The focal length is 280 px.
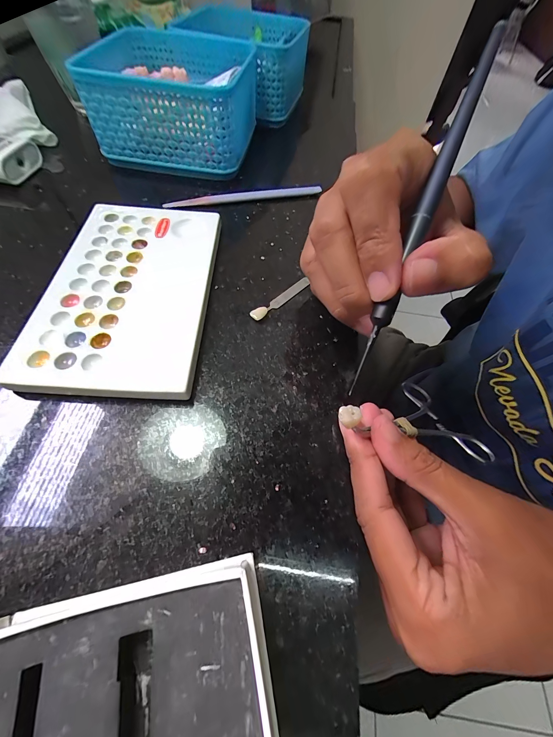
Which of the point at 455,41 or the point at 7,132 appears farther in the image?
the point at 455,41

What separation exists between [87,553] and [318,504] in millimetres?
99

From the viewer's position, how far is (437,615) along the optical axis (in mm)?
97

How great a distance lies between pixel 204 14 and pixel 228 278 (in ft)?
1.22

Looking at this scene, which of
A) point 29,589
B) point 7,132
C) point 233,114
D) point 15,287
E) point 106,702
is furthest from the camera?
point 7,132

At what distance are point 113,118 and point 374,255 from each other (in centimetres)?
26.9

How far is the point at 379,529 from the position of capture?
113mm

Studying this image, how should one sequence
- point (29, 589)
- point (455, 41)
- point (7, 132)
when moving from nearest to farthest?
point (29, 589)
point (7, 132)
point (455, 41)

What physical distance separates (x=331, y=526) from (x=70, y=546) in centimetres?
11.1

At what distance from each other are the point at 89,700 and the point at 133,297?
169 mm

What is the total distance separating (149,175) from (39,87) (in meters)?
0.24

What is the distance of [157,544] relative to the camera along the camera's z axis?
0.384 ft

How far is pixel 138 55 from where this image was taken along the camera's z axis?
281mm

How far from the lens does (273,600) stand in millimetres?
110

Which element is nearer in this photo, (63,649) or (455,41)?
(63,649)

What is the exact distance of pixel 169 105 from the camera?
21.6 centimetres

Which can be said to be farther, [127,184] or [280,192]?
[127,184]

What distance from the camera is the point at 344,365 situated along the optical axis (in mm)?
167

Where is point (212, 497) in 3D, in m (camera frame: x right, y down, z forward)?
(-0.030, 0.059, 0.128)

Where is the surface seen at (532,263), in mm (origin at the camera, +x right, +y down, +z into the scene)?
(209, -86, 227)

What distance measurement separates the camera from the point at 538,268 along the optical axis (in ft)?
0.72

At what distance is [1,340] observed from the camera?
15.9 centimetres

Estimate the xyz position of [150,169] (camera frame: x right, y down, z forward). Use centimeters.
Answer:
(-11.7, -18.6, 25.9)
